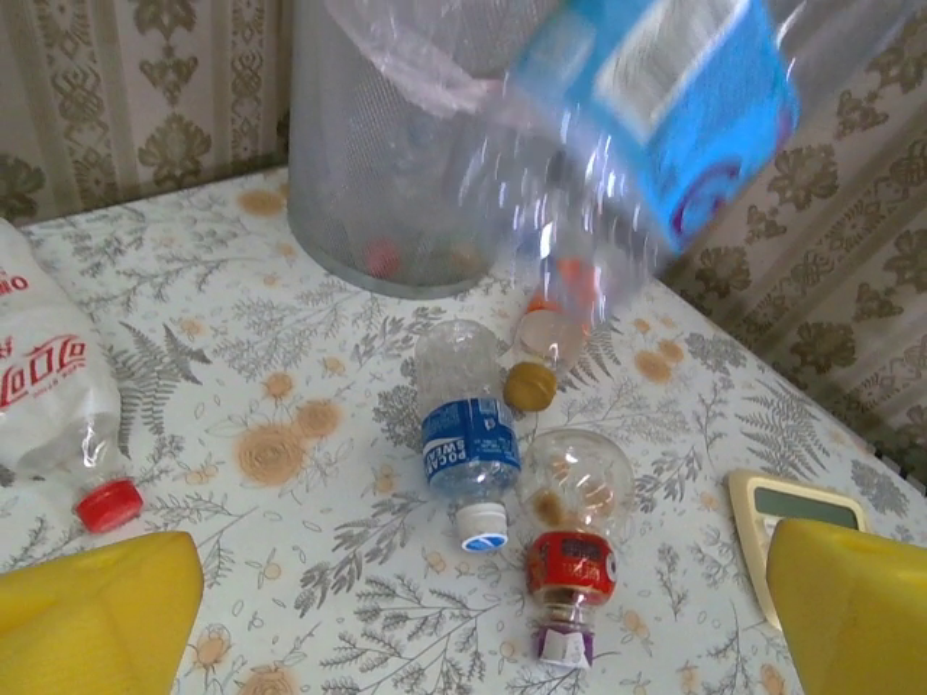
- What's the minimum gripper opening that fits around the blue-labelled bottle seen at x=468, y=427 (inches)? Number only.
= 2.4
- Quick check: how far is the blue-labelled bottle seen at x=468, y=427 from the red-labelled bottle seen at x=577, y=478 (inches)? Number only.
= 3.2
